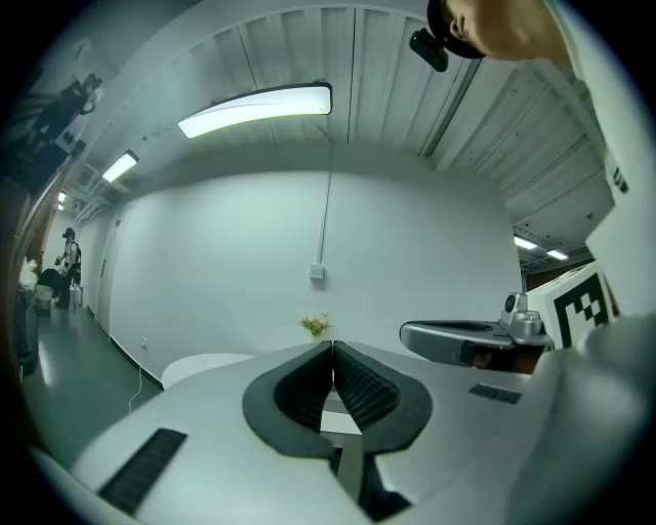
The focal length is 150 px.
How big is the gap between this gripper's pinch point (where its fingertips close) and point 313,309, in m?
0.890

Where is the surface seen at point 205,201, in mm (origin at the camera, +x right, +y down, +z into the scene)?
(-1229, -615, 1226)

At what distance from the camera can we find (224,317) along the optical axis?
96.3 cm

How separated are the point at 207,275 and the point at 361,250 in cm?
120.1

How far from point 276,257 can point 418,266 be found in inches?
39.42

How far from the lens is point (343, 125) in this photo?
1122 mm

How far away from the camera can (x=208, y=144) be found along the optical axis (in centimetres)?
129.3

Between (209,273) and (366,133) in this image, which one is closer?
(209,273)

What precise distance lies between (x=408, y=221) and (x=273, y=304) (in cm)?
113.9

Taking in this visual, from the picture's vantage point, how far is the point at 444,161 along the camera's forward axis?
1.063 m

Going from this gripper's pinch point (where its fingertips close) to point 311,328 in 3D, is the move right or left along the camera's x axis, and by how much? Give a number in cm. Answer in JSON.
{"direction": "left", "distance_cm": 11.4}

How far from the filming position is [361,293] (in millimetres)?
973

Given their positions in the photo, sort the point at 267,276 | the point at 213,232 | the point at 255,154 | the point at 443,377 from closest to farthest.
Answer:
the point at 443,377 < the point at 267,276 < the point at 213,232 < the point at 255,154

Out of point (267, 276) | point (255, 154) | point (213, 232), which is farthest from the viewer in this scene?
point (255, 154)

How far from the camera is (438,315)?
0.916 metres

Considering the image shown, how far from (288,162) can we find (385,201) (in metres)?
0.950

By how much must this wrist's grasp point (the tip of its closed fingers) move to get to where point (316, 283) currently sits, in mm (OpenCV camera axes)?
(-98, 77, 889)

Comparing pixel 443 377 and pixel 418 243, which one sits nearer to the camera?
pixel 443 377

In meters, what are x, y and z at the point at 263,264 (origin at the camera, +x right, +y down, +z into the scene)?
(-0.467, 0.003, 1.044)

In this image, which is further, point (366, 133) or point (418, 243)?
point (366, 133)

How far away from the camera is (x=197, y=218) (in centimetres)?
118.3

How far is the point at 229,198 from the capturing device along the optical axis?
47.59 inches

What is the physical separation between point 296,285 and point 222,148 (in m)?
1.913

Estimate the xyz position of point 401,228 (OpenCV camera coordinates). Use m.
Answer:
(0.526, -0.262, 1.070)

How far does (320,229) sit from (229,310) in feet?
2.902

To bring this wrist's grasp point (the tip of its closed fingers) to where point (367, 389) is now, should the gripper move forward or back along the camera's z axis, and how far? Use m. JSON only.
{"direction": "back", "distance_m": 0.043}

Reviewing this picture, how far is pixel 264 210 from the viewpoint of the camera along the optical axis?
1.149 metres
